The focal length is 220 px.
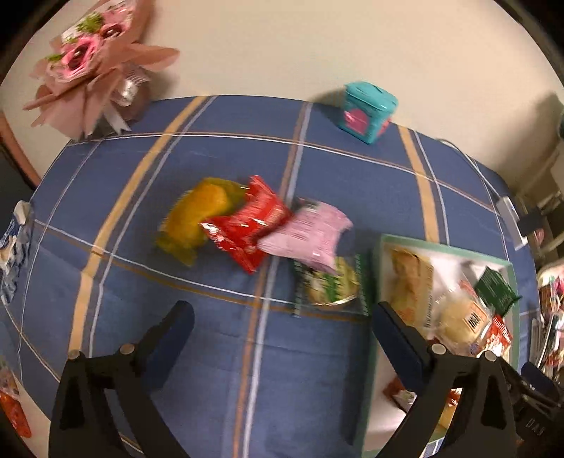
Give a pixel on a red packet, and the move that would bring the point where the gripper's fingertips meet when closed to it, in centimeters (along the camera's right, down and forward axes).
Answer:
(247,222), offset (-2.9, -5.1, 5.4)

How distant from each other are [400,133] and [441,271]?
284 millimetres

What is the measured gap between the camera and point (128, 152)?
284 millimetres

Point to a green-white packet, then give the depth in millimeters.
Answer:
(328, 285), 189 millimeters

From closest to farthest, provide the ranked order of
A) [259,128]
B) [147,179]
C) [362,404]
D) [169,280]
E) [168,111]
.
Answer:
[362,404] < [169,280] < [147,179] < [259,128] < [168,111]

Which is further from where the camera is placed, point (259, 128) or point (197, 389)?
point (259, 128)

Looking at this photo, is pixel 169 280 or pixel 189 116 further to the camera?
pixel 189 116

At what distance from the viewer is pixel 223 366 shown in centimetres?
16.9

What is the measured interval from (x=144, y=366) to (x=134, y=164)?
330 millimetres

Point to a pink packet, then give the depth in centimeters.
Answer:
[310,233], 16.7 centimeters

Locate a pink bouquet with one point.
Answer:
(92,67)

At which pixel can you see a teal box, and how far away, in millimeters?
[368, 111], 259 millimeters

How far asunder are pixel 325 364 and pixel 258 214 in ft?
0.49

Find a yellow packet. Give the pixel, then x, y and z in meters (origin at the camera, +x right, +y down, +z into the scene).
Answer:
(197, 218), at (-0.077, -0.021, 0.191)

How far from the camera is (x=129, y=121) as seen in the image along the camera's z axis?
1.046 ft

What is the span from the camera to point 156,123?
12.65 inches

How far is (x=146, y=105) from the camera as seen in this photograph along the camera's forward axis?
13.55 inches

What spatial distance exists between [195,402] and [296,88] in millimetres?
499

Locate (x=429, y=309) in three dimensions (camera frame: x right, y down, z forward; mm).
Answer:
(137, 62, 159)

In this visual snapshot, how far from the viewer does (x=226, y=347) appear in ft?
0.58

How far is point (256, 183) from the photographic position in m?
0.21

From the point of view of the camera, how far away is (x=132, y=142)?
29.7cm

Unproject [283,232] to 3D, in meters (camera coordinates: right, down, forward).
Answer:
(0.002, -0.007, 0.169)
